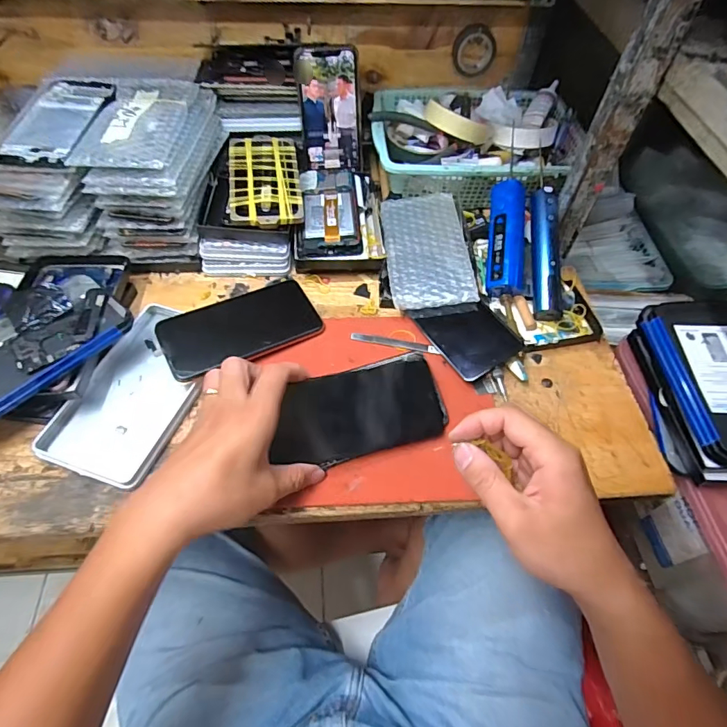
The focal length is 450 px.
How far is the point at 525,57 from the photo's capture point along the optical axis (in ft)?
1.982

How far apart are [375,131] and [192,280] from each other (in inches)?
11.52

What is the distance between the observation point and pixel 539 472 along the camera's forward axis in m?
0.293

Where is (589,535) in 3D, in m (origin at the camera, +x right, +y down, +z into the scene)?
(0.137, 0.105, 0.276)

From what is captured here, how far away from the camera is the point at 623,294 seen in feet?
2.134

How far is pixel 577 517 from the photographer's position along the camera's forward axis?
27.6 centimetres

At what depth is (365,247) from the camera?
20.30 inches

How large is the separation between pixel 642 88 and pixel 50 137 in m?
0.550

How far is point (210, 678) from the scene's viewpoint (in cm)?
44.5

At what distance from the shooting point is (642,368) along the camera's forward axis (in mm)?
488

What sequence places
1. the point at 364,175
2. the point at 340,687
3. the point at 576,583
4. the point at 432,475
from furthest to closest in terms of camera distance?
1. the point at 364,175
2. the point at 340,687
3. the point at 432,475
4. the point at 576,583

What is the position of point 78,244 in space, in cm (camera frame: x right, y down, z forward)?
(-29.7, -12.4, 47.2)

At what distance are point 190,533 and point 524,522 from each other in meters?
0.209

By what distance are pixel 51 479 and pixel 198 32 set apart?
1.756 ft

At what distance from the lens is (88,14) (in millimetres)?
526

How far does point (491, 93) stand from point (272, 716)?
0.768m

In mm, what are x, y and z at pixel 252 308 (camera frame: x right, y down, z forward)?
(-115, -57, 468)

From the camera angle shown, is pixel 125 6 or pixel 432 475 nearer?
pixel 432 475

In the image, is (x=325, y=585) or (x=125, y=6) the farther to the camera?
(x=325, y=585)

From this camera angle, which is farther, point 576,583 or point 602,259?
point 602,259

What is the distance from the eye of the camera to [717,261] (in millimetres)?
648

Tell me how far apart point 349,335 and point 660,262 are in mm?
526

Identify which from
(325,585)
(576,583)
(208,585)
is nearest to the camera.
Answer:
(576,583)
